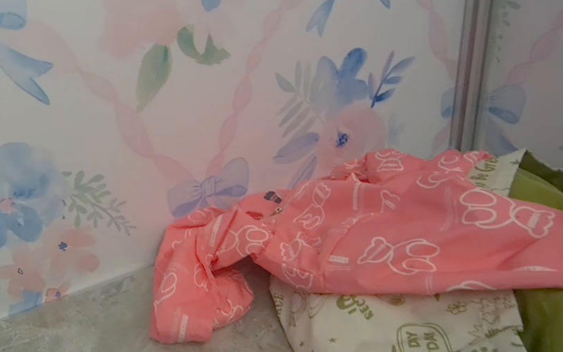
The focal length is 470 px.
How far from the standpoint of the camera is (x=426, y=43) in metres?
0.91

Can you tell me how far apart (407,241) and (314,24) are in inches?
15.00

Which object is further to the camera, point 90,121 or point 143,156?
point 143,156

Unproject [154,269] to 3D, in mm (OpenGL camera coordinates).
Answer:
(-182, -128, -660)

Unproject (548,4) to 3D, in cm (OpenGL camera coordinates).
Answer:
(36.5, 23.7, -87.8)

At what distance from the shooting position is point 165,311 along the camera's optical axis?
51.4 centimetres

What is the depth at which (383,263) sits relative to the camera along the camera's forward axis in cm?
50.4

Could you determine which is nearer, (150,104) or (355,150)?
(150,104)

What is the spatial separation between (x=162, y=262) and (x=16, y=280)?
0.20 m

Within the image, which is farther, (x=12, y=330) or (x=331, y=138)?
(x=331, y=138)

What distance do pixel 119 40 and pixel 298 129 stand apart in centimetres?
32.9

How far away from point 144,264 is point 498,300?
17.01 inches

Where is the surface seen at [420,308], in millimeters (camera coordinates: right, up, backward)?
(114, -113, -490)

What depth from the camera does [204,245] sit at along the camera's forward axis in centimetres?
57.6

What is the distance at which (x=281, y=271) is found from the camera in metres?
0.56

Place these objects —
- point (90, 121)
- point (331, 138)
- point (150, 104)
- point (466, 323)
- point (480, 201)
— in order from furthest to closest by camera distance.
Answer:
point (331, 138), point (150, 104), point (90, 121), point (480, 201), point (466, 323)

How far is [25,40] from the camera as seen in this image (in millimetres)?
507

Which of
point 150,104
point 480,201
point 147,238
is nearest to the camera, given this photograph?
point 480,201

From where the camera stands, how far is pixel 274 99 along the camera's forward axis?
76.0 centimetres

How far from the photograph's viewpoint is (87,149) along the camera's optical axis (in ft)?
1.93

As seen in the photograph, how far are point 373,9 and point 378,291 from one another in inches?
18.69

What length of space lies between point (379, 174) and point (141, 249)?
0.34 m

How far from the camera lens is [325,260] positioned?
1.762ft
